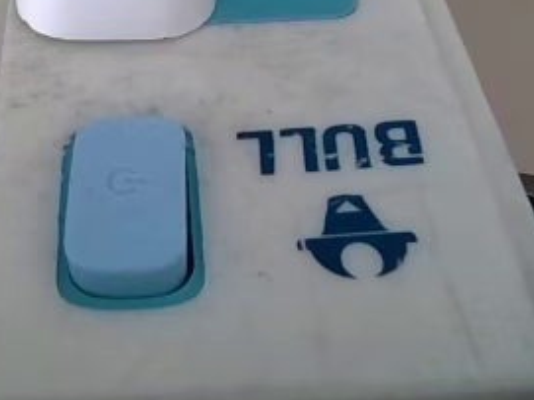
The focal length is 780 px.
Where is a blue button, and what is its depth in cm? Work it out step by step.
Location: (125, 211)
Edges: (127, 117), (127, 300)
Apparent size = 300 - 117 = 183 px
Real size ~ 1.7 cm
Depth = focal length * real size / apparent size = 780 * 1.7 / 183 = 7.2 cm
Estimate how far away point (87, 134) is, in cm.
7.3
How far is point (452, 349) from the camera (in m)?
0.06
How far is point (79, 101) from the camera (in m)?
0.08
